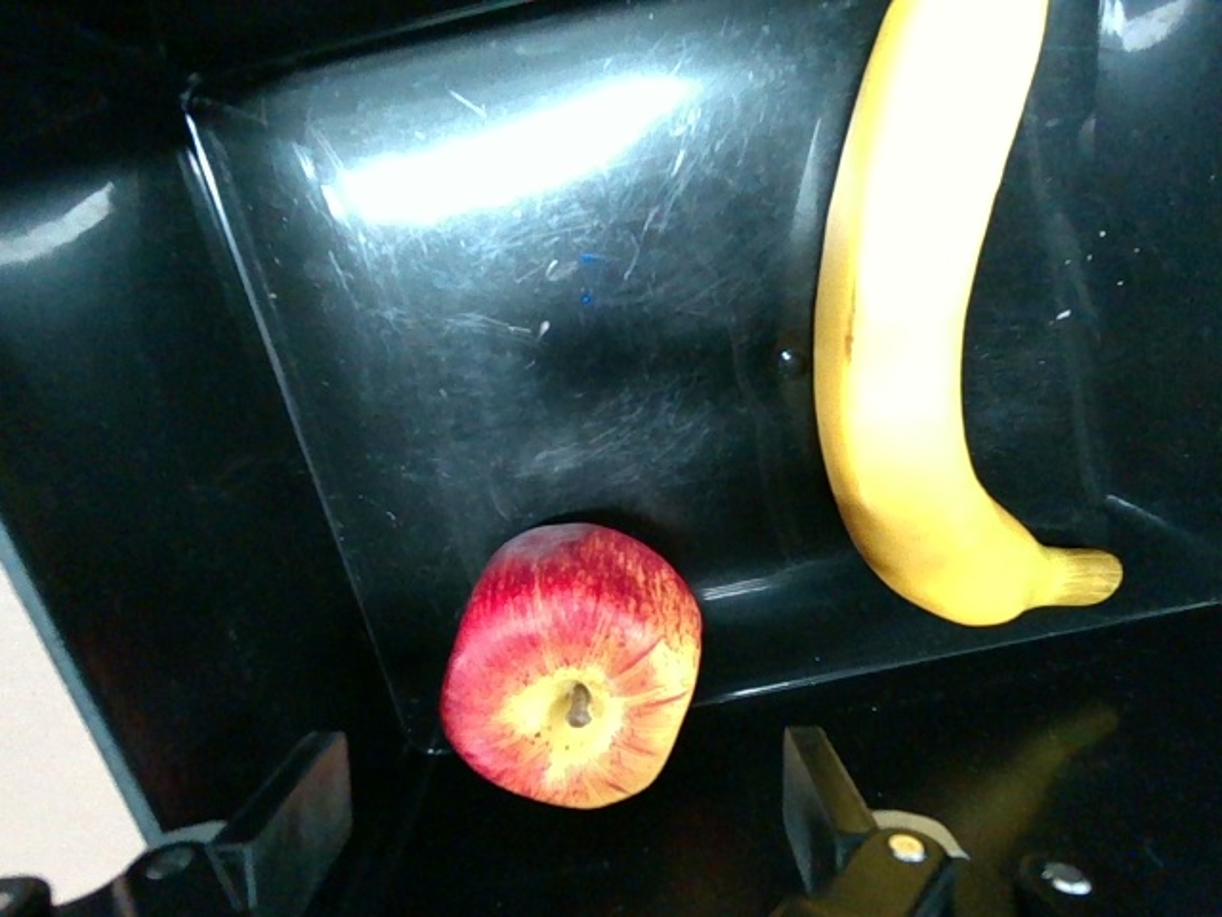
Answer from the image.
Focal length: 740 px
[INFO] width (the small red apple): 6.0 cm
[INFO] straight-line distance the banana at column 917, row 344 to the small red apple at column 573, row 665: 11.6 cm
